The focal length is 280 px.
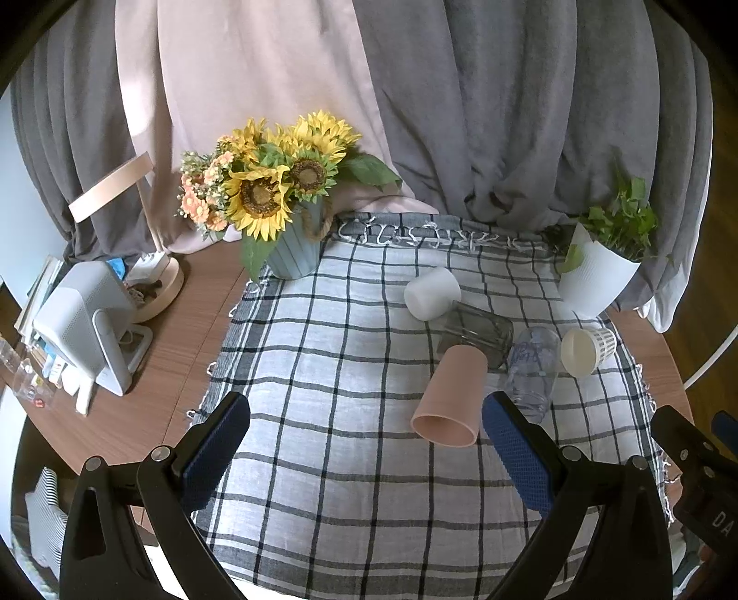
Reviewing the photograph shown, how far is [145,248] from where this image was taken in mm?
574

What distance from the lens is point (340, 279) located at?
1.610 ft

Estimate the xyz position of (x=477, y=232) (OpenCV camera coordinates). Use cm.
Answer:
(22.7, -16.4, 52.8)

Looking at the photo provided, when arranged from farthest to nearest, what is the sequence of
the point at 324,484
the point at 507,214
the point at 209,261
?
the point at 209,261 > the point at 507,214 > the point at 324,484

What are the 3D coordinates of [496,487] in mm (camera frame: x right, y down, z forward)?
(151, 200, 256)

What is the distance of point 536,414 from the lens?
30.3 centimetres

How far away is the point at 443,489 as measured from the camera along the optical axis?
0.864ft

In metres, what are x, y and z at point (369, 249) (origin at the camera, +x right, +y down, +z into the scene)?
(0.009, -0.125, 0.544)

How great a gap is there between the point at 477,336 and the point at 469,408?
10.7cm

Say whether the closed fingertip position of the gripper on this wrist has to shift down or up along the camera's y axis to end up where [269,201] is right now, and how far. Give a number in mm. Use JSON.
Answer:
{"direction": "up", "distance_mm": 168}

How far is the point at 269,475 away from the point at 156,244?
0.57 m

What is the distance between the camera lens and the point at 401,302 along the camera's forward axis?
0.45m

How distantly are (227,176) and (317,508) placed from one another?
0.39 m

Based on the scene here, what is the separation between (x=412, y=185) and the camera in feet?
1.80

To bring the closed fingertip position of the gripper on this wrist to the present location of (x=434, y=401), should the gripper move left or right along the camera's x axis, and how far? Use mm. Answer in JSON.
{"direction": "right", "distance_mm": 71}

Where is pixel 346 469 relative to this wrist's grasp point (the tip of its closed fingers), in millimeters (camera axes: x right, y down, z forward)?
(-21, 140, 154)

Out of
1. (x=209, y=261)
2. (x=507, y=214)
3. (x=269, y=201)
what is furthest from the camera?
(x=209, y=261)

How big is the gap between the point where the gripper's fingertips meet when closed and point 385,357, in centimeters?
25.6

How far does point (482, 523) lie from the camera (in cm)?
22.9

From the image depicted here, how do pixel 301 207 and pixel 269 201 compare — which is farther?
pixel 301 207

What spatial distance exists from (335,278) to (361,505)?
14.21 inches

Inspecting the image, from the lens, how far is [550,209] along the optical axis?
50.7cm

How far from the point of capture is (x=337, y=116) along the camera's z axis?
1.274 feet

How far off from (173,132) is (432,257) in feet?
2.08

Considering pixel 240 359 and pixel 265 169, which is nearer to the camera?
pixel 265 169

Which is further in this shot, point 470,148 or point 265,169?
point 470,148

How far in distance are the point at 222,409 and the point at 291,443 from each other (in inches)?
9.82
